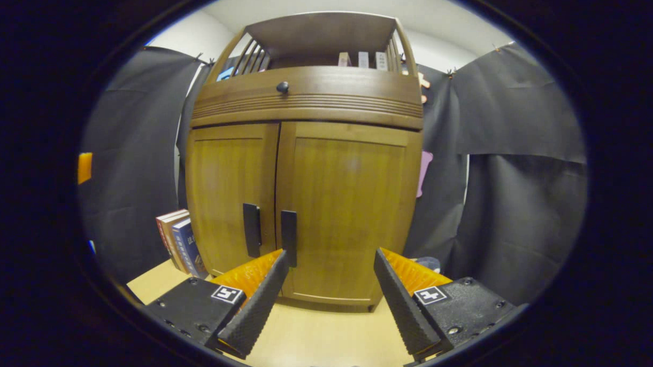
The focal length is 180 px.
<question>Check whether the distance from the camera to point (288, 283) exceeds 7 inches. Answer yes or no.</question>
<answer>yes</answer>
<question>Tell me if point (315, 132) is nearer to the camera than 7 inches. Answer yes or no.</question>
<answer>no</answer>
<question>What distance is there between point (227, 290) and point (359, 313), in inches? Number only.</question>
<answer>21.7</answer>
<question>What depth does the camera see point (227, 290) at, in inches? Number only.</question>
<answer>2.6</answer>
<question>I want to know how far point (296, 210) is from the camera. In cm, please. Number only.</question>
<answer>33.3</answer>
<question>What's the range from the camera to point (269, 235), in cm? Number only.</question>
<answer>35.0</answer>
